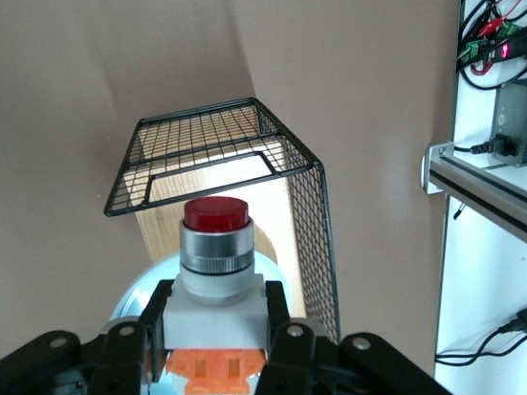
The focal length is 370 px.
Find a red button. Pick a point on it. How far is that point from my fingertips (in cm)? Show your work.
Where the fingertips would meet: at (219, 314), depth: about 16.4 cm
Red button: at (217, 213), depth: about 13.2 cm
Forward = object depth - fingertip depth = 13.2 - 16.4 = -3.2 cm
Right of the fingertips: about 0.1 cm
Down from the fingertips: about -4.8 cm
Total distance = sqrt(forward^2 + right^2 + down^2) = sqrt((-3.2)^2 + 0.1^2 + (-4.8)^2) = 5.8 cm
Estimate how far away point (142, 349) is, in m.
0.106
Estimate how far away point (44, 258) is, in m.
0.527
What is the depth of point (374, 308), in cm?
66.5
